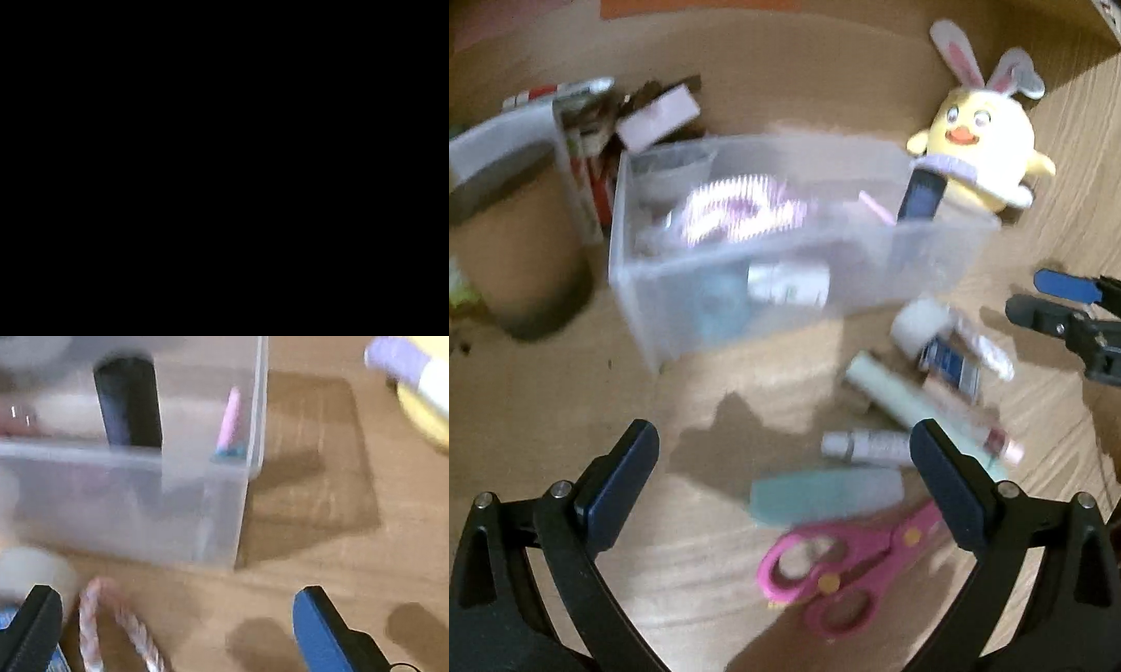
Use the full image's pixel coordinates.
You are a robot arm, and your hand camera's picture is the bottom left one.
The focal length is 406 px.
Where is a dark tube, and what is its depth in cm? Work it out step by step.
Position in the image: (127, 402)
Endpoints: (100, 407), (158, 401)
Apparent size = sqrt((158 - 100)**2 + (407 - 401)**2) = 58 px
Physical size ~ 2.5 cm
Distance = focal length * physical size / apparent size = 406 * 2.5 / 58 = 17.5 cm
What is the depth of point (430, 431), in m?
0.223
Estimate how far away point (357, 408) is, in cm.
28.6
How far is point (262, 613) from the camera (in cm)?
17.8
